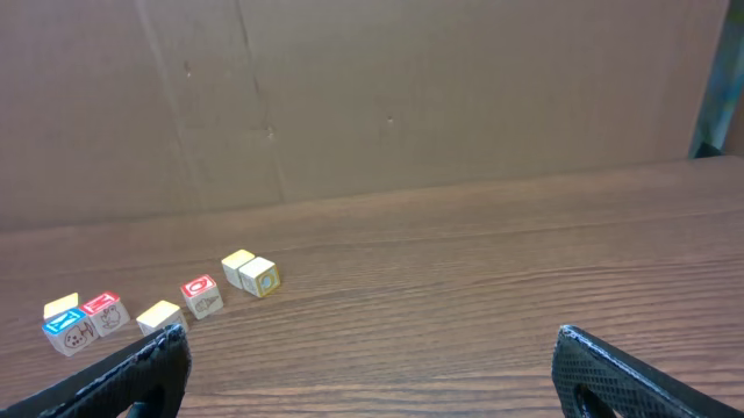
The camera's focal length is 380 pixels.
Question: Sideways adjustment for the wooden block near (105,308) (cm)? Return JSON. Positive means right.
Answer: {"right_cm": -27.5}

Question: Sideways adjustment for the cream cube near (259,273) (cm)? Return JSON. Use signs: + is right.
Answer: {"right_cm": -12.0}

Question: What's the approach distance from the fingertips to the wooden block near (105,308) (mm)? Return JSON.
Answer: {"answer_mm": 235}

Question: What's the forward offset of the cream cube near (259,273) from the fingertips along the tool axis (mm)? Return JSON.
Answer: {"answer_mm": 270}

